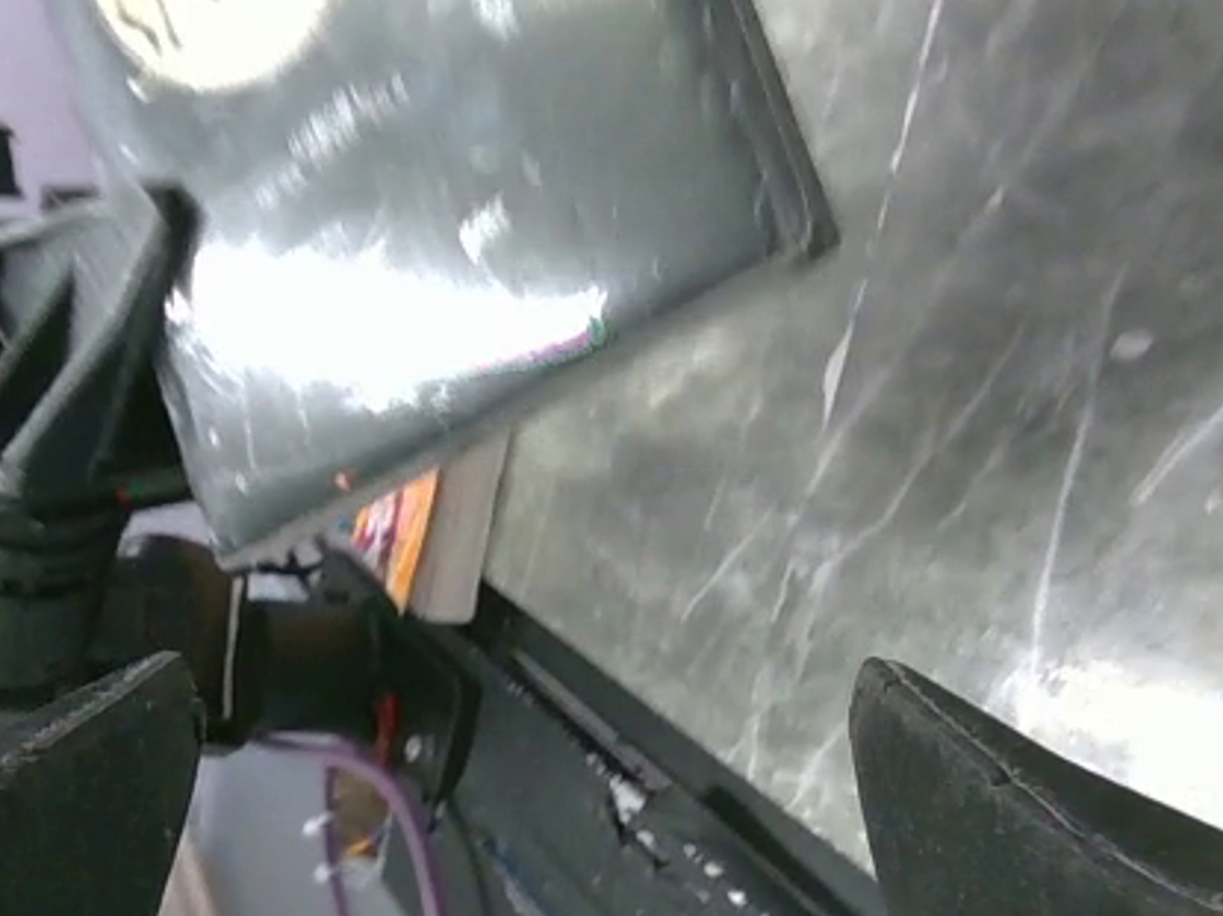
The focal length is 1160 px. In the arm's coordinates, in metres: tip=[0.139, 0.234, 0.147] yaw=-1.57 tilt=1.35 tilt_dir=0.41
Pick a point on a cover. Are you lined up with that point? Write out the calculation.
Cover: pixel (458, 92)
Spot straight below the gripper: (1201, 725)
Gap right in the image: about -0.019 m
Gap up in the image: about 0.097 m
Image right, in the arm's axes = (cos(yaw), sin(yaw)) = (cos(-1.57), sin(-1.57)) = (0.001, -1.000)
Image up, in the arm's axes = (-sin(yaw), cos(yaw)) = (1.000, 0.001)
Move = gap right * image right + gap up * image up = -0.019 * (0.001, -1.000) + 0.097 * (1.000, 0.001) = (0.097, 0.019) m
New position = tip + move = (0.139, 0.234) + (0.097, 0.019) = (0.236, 0.253) m
Distance to move = sqrt(0.097^2 + 0.019^2) = 0.099 m
Lined up (within 0.02 m)? 0.099 >= 0.02, so no
